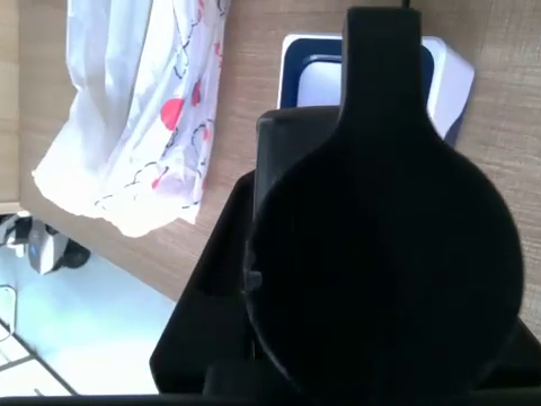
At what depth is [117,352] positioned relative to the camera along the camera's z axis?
2.024 meters

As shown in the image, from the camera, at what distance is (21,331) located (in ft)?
9.393

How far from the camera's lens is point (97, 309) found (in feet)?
7.042

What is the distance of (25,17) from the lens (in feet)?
1.907

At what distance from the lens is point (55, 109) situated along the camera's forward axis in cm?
53.9

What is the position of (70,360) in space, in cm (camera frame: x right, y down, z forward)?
(-125.2, 99.0, 237.3)

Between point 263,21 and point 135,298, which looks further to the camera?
point 135,298

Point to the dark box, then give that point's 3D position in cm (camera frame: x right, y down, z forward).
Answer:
[317,81], at (2.6, -6.6, 19.8)

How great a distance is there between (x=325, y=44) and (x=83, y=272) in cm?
237.6

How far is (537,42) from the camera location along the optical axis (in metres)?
0.188

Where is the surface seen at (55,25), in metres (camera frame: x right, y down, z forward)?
(-0.300, -0.250, 0.525)

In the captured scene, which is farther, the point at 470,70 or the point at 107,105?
the point at 107,105

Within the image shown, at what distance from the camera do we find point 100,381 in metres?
2.146

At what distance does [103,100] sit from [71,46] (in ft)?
0.228

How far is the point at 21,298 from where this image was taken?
111.76 inches

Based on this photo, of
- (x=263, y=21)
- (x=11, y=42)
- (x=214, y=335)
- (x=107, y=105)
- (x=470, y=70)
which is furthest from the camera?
(x=11, y=42)

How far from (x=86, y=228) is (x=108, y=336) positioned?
1.835 meters

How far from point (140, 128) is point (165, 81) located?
1.73 inches
